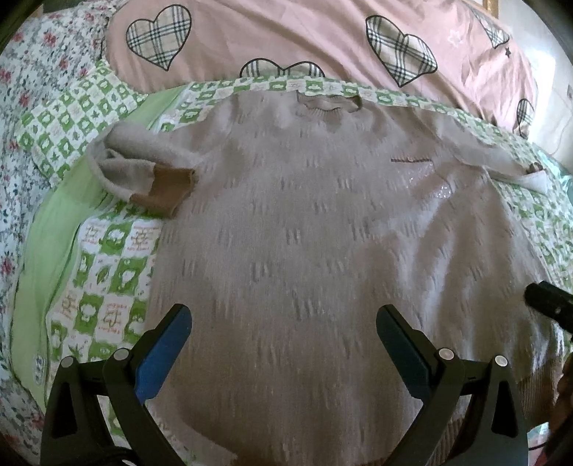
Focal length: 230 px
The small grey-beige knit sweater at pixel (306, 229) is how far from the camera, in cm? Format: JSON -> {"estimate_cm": 22}
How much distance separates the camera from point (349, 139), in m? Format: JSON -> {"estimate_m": 0.32}
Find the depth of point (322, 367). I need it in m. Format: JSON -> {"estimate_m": 0.14}
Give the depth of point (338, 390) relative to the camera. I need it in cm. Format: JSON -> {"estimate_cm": 13}
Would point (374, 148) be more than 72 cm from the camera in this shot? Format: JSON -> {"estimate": false}
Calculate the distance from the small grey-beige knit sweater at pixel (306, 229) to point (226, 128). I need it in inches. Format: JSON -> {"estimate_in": 9}
